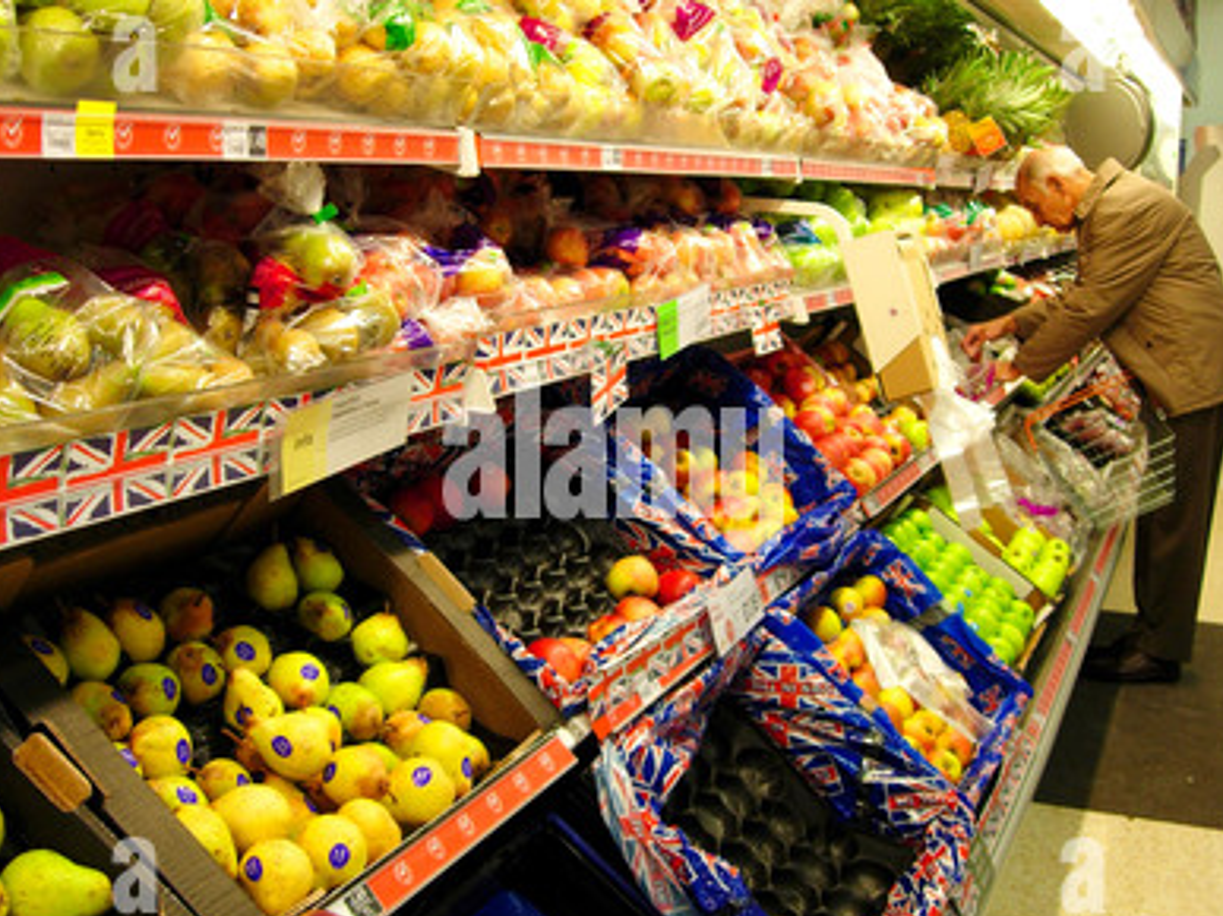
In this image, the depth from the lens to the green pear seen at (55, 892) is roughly 1.4 metres.
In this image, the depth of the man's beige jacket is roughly 3.8 metres.
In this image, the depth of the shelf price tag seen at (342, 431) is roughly 1.6 metres.
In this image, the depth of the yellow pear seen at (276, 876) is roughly 1.5 metres.
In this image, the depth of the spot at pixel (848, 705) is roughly 2.3 metres.
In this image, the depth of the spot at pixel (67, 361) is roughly 1.4 metres.
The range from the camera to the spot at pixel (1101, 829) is 3.2 metres.
